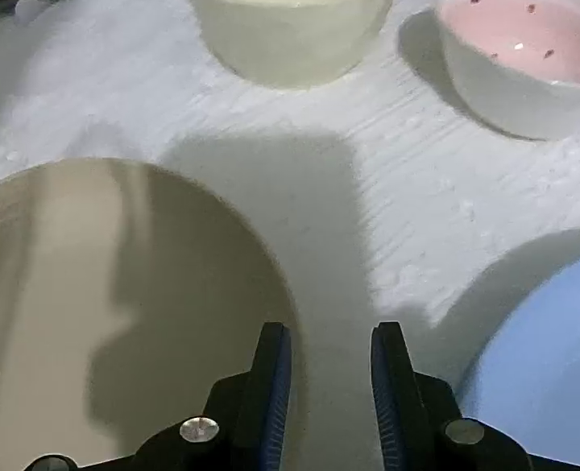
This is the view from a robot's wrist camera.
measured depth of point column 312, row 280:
198 millimeters
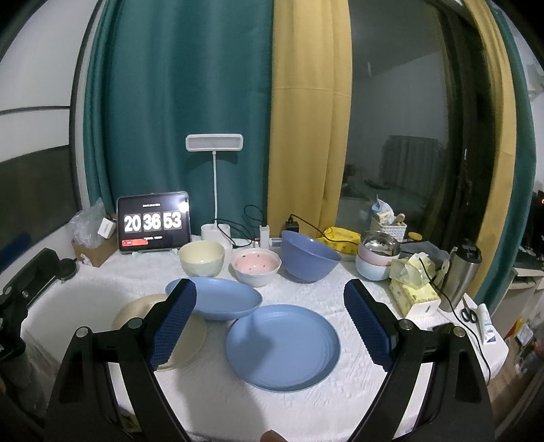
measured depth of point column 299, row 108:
491 millimeters
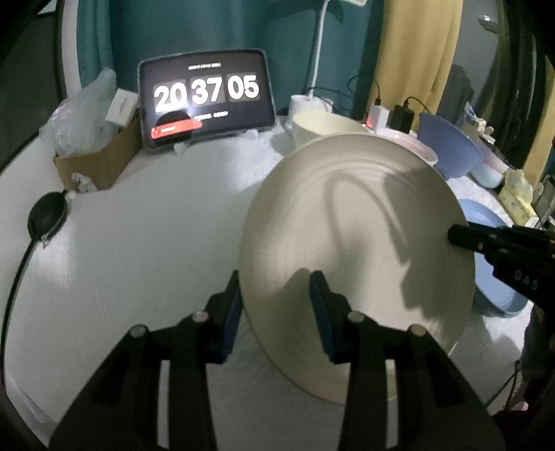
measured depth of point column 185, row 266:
176 millimeters
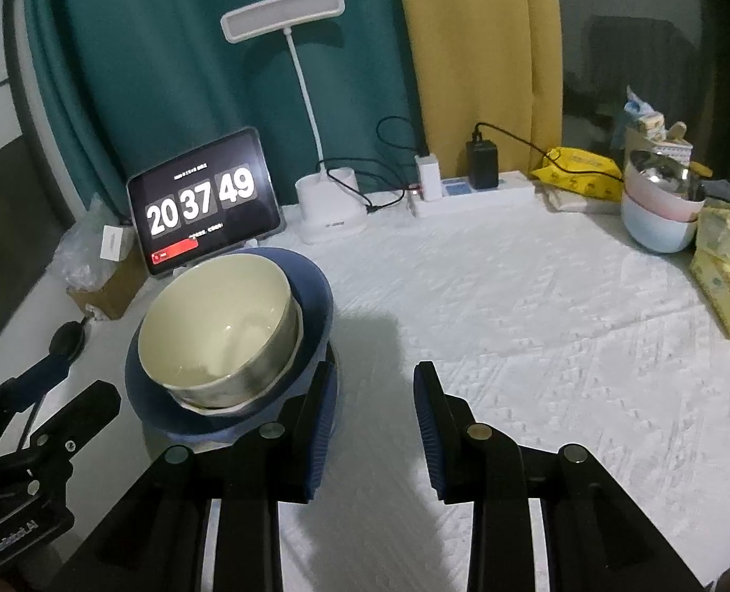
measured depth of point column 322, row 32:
331 millimeters
